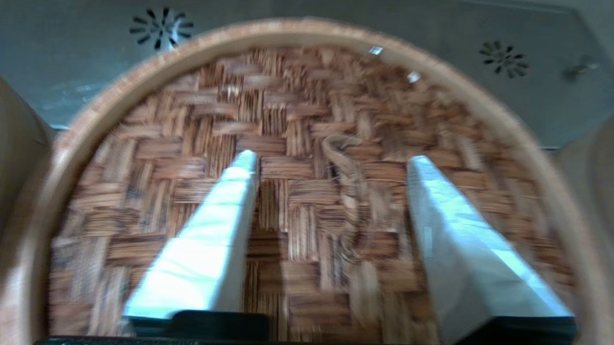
between the spot at 524,159 and the spot at 594,290 which is further from camera
the spot at 524,159
Hey, which is nearer the camera, the spot at 64,163 or the spot at 383,63?
the spot at 64,163
Seen from the camera, which is farther off, the spot at 18,167 or the spot at 266,36?
the spot at 266,36
In this picture, how far from the camera is the spot at 271,36, in centimetres?
18cm
Can you estimate how far the spot at 594,290 is from the spot at 271,36, in centimetres?
21cm
How far is the spot at 266,36 to the spot at 18,167, in centimetres?
14cm
what is distance between the spot at 64,163 and the spot at 524,159
Answer in centimetres.
24cm
